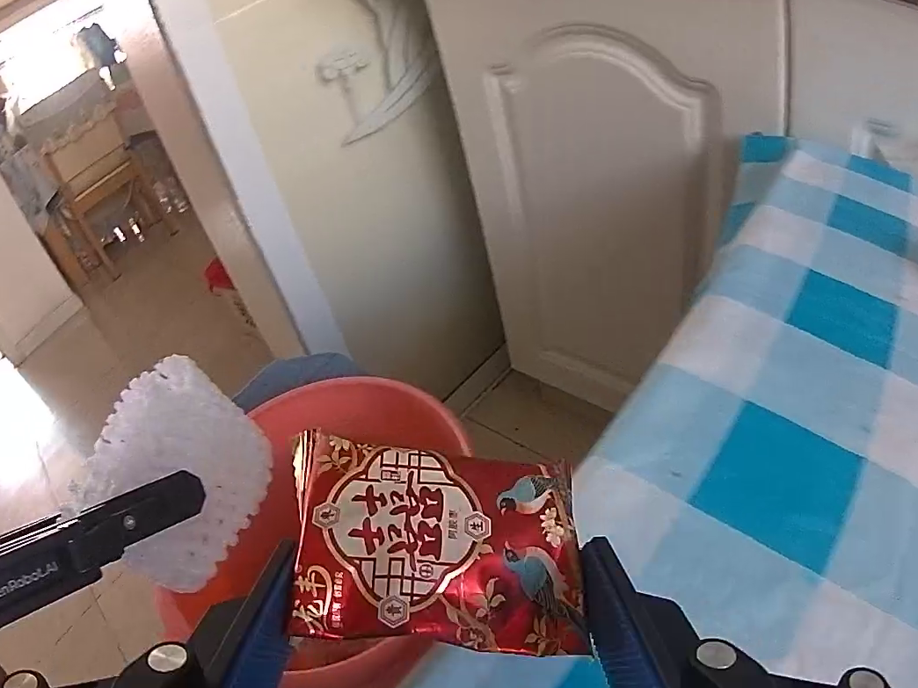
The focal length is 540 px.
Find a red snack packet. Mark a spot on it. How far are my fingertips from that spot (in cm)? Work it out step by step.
Where the fingertips would meet: pixel (455, 561), depth ≈ 12.9 cm
Red snack packet: pixel (439, 544), depth ≈ 11.0 cm
Ahead = object depth − fingertip depth = 11.0 − 12.9 = -1.9 cm
Right of the fingertips ≈ -0.3 cm
Down from the fingertips ≈ -0.9 cm
Distance = √(ahead² + right² + down²) = √((-1.9)² + (-0.3)² + (-0.9)²) = 2.1 cm
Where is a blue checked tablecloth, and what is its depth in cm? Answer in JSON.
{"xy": [843, 500], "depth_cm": 15.5}
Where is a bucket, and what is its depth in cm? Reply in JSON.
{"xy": [360, 403], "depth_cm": 38.5}
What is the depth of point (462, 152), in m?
0.76
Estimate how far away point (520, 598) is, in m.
0.11
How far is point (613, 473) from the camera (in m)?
0.19
